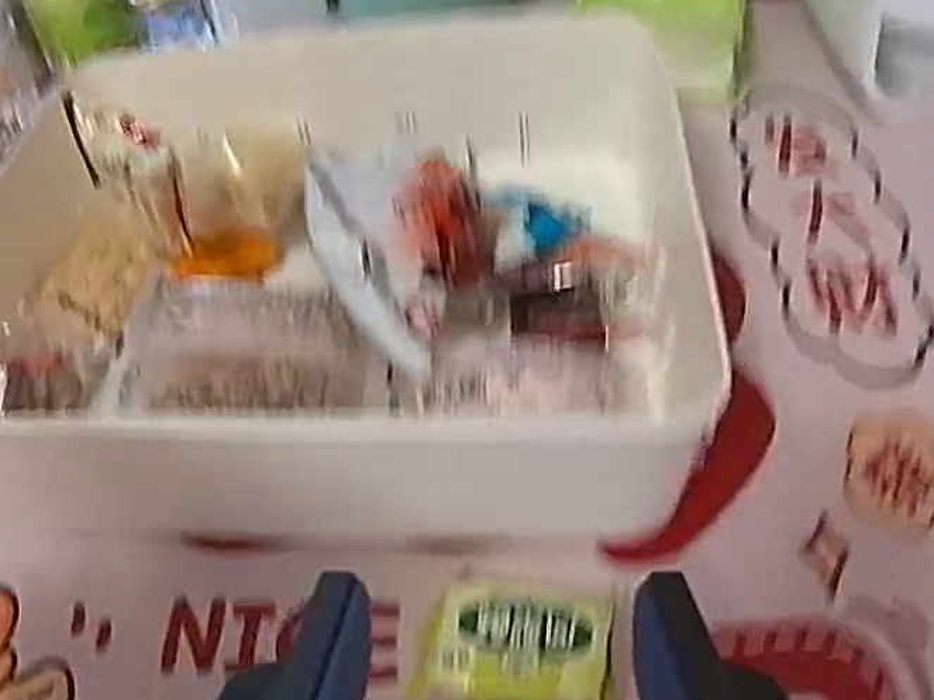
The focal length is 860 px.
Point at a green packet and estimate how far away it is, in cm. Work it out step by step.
Pixel: (499, 644)
Opposite edges: (420, 637), (609, 653)
Size in pixels = √((609 − 420)² + (653 − 637)²) = 190 px
Physical size ≈ 6.4 cm
Distance from the camera = focal length × physical size ÷ size in pixels = 860 × 6.4 ÷ 190 = 29.0 cm
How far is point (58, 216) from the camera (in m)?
0.40
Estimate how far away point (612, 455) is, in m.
0.26
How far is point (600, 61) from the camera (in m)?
0.41
